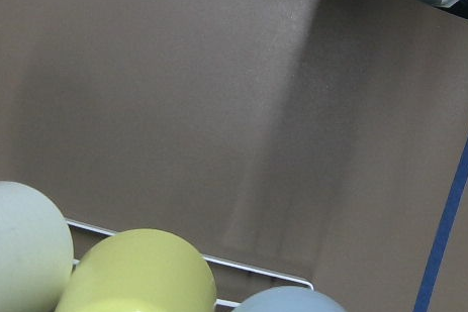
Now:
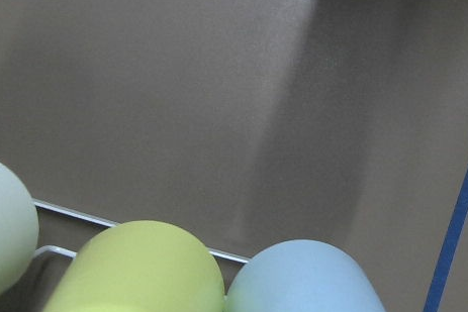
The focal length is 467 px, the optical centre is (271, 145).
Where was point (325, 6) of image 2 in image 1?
[317, 33]
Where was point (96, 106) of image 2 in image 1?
[104, 126]
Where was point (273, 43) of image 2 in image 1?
[268, 67]
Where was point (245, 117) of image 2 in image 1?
[242, 136]
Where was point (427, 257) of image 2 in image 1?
[414, 268]
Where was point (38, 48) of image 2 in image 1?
[51, 73]
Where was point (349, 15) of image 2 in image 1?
[339, 41]
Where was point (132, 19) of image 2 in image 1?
[138, 46]
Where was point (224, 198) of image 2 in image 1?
[223, 212]
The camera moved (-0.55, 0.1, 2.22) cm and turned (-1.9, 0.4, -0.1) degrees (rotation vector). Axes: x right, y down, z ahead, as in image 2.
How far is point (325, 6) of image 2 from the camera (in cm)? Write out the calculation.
Match in image 1: (317, 33)
Lens distortion: small
Without the rotation = (317, 33) rotated by (1.9, -0.4, 0.1) degrees = (314, 17)
Disparity in x = 314 - 325 = -11 px
Pixels from centre = 314 - 271 = 43 px
Depth = (focal length * move right - pixels from centre * move ahead) / disparity = (467 * (-0.55) - 43 * 2.22) / (-11) = (-256.85 - 95.46) / (-11) = -352.31 / (-11) = 32.0 cm
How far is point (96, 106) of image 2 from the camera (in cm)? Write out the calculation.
Match in image 1: (104, 126)
Lens distortion: small
Without the rotation = (104, 126) rotated by (1.9, -0.4, 0.1) degrees = (100, 110)
Disparity in x = 100 - 96 = 4 px, too small to triangulate
Estimated depth ~ 30.5 cm
